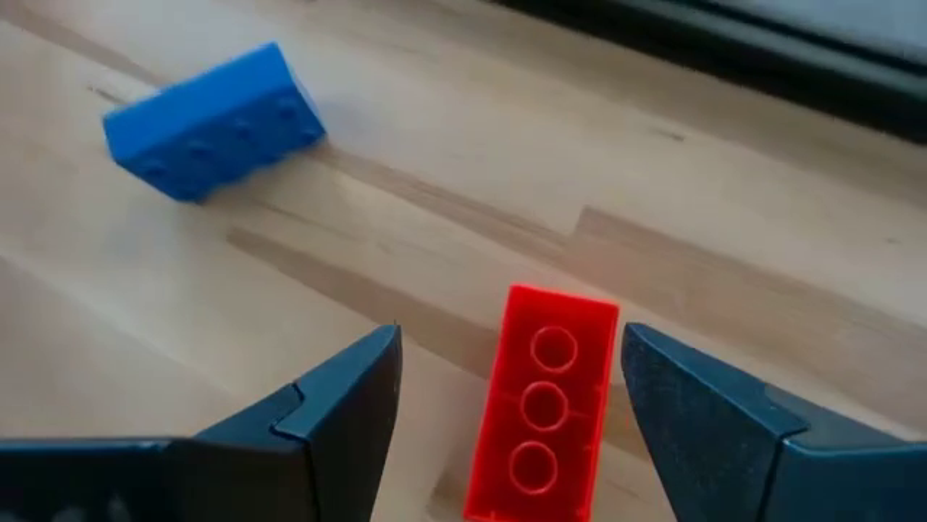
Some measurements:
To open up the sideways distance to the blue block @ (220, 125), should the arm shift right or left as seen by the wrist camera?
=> right
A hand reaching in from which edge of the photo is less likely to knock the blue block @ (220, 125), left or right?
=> right
